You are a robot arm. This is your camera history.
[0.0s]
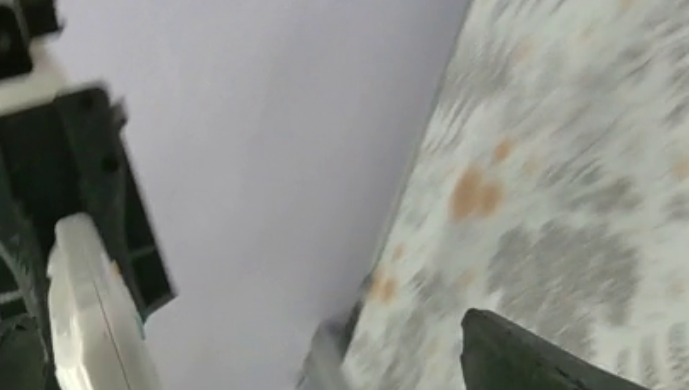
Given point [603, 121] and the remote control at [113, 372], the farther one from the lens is point [603, 121].
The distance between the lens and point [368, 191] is 85 centimeters.
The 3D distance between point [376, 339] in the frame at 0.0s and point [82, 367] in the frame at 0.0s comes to 57 centimeters.
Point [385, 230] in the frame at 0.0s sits 81 centimeters from the camera.
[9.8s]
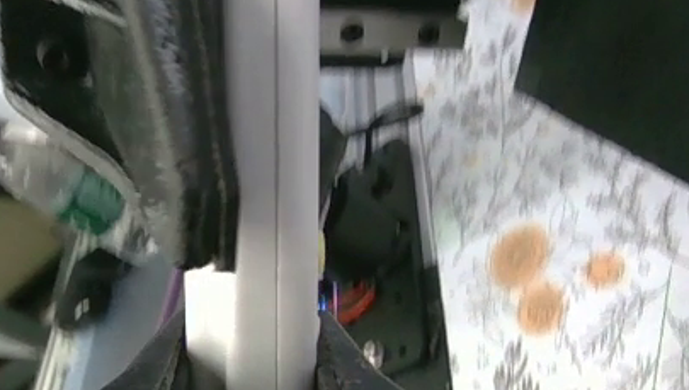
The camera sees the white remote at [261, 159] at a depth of 10 centimeters.
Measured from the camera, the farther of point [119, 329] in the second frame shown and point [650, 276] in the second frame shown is point [119, 329] in the second frame shown.
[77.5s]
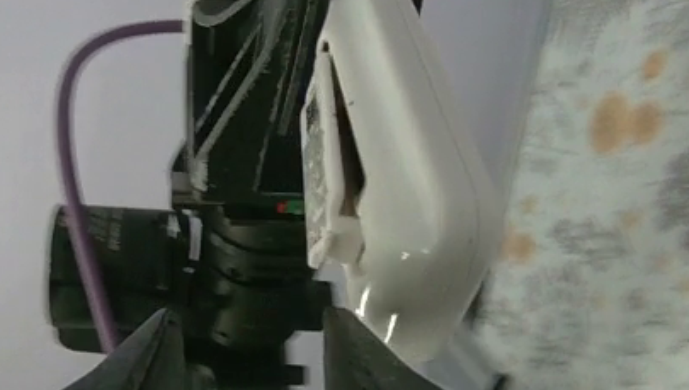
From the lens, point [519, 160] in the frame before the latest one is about 48 centimeters away.
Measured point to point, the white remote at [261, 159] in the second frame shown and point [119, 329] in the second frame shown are 72 centimeters apart.
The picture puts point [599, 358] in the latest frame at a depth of 54 centimeters.
